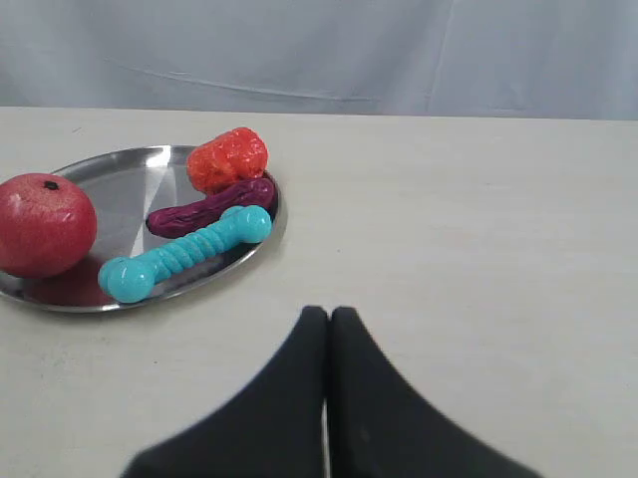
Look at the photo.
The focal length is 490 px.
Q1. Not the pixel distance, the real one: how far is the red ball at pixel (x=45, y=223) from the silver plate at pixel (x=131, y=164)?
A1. 19.5 centimeters

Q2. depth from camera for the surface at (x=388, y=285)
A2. 39.4 centimeters

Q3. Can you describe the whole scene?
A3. A round plate holding several colorful items sits on the left side of a pale tabletop, and the rest of the table is mostly empty. A light-colored backdrop is behind the table, and a dark gripper reaches in from the bottom of the view.

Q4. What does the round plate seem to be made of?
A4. Shiny metal

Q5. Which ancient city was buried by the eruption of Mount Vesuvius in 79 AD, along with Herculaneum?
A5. Pompeii was buried by that eruption.

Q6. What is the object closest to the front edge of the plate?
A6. It is a turquoise bone-shaped toy with a ridged middle and rounded ends.

